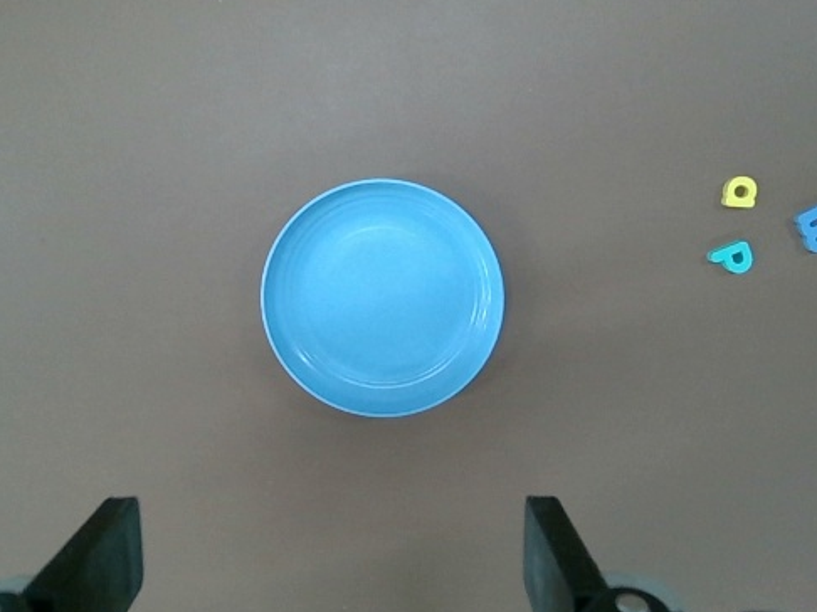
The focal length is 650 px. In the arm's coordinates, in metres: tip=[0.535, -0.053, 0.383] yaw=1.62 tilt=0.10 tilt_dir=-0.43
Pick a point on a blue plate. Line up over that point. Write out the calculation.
Blue plate: pixel (382, 283)
Going straight down, the gripper lands at: (384, 256)
Gap right in the image: about -0.002 m
Gap up in the image: about -0.023 m
Image right, in the arm's axes = (cos(yaw), sin(yaw)) = (cos(1.62), sin(1.62)) = (-0.049, 0.999)
Image up, in the arm's axes = (-sin(yaw), cos(yaw)) = (-0.999, -0.049)
Move = gap right * image right + gap up * image up = -0.002 * (-0.049, 0.999) + (-0.023) * (-0.999, -0.049) = (0.023, -0.001) m
Target = tip + move = (0.535, -0.053) + (0.023, -0.001) = (0.558, -0.054) m
Distance to move = sqrt(0.023^2 + (-0.001)^2) = 0.023 m
Lined up before moving (within 0.02 m)? 0.023 >= 0.02, so no
